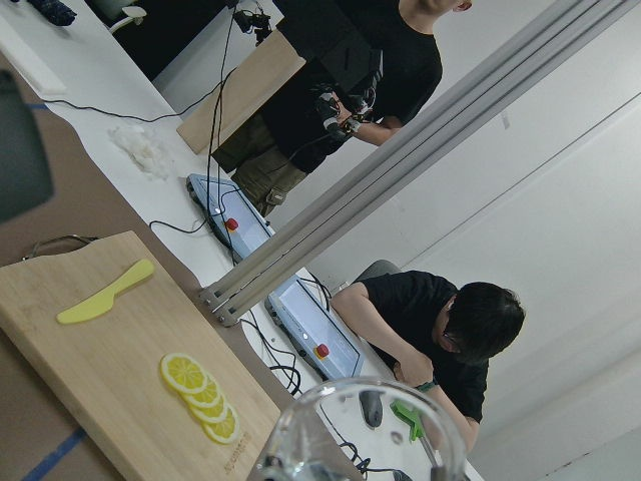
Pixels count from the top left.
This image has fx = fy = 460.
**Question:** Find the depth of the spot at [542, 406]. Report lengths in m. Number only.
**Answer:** 2.32

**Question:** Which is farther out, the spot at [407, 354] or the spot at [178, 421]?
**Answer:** spot at [407, 354]

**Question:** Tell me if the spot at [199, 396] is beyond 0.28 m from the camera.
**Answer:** yes

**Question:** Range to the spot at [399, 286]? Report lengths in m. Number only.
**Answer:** 1.42

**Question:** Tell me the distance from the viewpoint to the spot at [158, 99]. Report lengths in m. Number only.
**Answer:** 1.34

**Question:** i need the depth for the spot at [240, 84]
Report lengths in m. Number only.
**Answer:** 1.24

